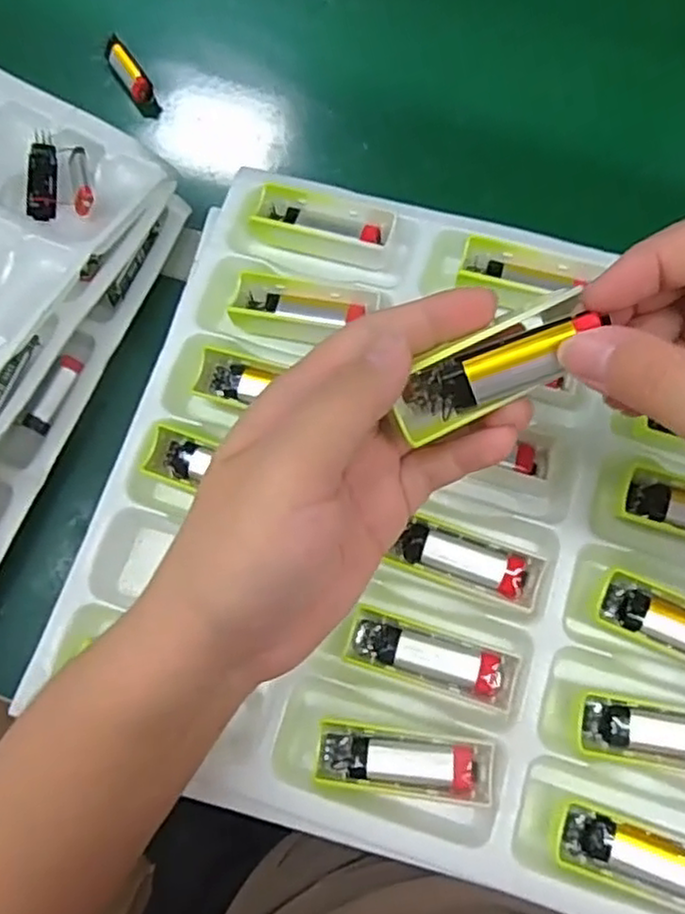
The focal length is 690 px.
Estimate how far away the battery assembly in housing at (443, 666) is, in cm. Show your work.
Edge pixels: (351, 633), (512, 685)
Actual size ≈ 7.9 cm
Apparent size = √((512 − 351)² + (685 − 633)²) = 169 px
Depth = focal length × actual size ÷ apparent size = 690 × 7.9 ÷ 169 = 32.3 cm
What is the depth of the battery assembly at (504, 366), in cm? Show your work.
Edge pixels: (410, 408), (608, 318)
Actual size ≈ 7.4 cm
Apparent size = √((608 − 410)² + (408 − 318)²) = 217 px
Depth = focal length × actual size ÷ apparent size = 690 × 7.4 ÷ 217 = 23.5 cm
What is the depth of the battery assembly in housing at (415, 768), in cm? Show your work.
Edge pixels: (318, 751), (490, 775)
Actual size ≈ 7.9 cm
Apparent size = √((490 − 318)² + (775 − 751)²) = 174 px
Depth = focal length × actual size ÷ apparent size = 690 × 7.9 ÷ 174 = 31.3 cm
